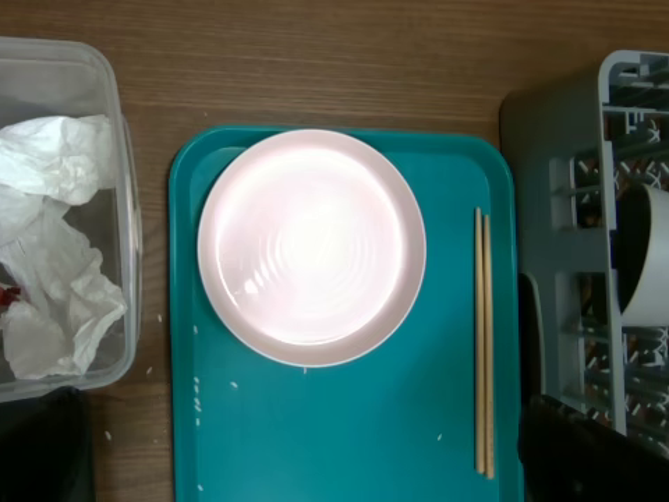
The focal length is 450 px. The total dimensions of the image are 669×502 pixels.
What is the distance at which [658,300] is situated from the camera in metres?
0.341

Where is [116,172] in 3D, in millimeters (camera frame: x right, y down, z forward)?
(-120, -43, 241)

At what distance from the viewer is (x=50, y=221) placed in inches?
11.26

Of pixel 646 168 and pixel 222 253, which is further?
pixel 646 168

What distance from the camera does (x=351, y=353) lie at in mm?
373

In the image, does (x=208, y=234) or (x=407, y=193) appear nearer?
(x=208, y=234)

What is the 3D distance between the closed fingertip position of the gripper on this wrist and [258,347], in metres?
0.260

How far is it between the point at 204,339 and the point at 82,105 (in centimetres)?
19.1

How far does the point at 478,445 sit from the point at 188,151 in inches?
14.18

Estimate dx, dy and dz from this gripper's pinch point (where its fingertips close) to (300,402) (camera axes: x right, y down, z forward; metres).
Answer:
(-0.022, 0.091, 0.276)

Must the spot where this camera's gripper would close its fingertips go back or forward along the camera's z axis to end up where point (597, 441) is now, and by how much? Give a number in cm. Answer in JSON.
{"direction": "back", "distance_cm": 2.0}

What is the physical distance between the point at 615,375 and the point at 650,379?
0.159m

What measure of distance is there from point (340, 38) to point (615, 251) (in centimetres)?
28.2

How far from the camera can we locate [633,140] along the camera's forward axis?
18.06 inches

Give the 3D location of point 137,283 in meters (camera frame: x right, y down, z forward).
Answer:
(-0.110, 0.018, 0.244)

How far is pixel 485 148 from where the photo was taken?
421 millimetres

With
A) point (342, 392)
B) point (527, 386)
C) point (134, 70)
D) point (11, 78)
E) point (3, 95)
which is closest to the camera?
point (11, 78)

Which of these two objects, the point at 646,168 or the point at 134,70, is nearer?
the point at 134,70

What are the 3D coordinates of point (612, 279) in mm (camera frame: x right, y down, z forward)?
(206, 21, 349)

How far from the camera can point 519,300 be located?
43.1cm

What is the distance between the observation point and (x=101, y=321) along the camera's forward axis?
227mm

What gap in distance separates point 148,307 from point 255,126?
0.169 meters

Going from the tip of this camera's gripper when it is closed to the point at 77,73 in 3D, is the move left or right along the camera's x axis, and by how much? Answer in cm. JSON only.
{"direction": "left", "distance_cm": 13.9}

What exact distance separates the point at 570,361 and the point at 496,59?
28.8 centimetres

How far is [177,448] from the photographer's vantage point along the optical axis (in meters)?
0.334

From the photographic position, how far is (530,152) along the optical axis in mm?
416

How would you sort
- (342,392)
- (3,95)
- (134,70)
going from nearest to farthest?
1. (3,95)
2. (134,70)
3. (342,392)
